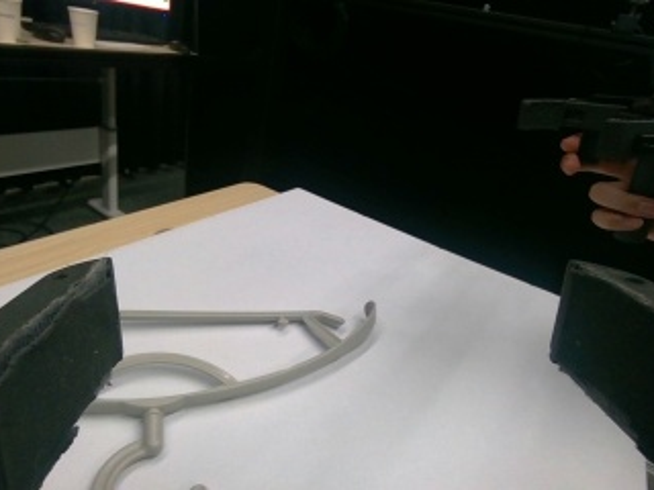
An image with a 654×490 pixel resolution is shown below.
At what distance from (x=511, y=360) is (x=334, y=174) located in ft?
2.610

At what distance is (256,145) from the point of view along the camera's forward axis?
131.0 centimetres

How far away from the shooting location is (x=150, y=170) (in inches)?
91.78

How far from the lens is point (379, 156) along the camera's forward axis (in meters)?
1.076

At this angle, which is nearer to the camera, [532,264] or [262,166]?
[532,264]

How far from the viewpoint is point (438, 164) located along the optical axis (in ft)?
3.264

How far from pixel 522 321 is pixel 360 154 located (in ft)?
2.237

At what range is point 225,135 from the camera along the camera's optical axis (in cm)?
139.8

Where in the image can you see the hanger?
(154,405)

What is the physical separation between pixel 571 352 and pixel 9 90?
212.2cm

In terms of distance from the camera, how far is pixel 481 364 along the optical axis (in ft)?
1.419

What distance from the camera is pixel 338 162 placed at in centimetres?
115.1

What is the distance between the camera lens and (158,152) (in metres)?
2.326

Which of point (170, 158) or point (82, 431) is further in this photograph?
point (170, 158)

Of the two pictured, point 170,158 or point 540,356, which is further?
point 170,158

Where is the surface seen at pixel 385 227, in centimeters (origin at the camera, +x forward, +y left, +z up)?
(66.6, -8.5, 2.6)

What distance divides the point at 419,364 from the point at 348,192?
2.554 ft

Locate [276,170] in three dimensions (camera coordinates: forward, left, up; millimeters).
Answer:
(1288, 148, 218)
